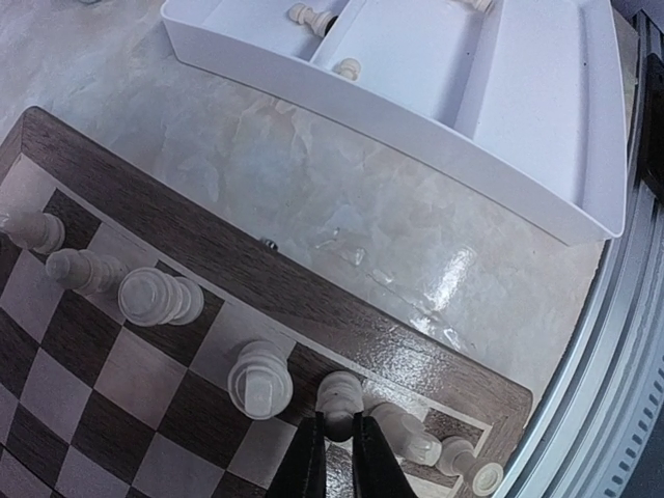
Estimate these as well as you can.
Operator: left or right of the gripper, the white tray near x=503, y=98?
Robot: right
Operator: What's the vertical misalignment between the gripper heading and the white tray, seen in the wrist cam? A rough figure will do. Spell it out.
Robot: up eight centimetres
Operator: Along the line the hand is pointing, how far ahead of the fingertips does the white tray lie? A rough figure will do. Spell it out.
Robot: sixteen centimetres
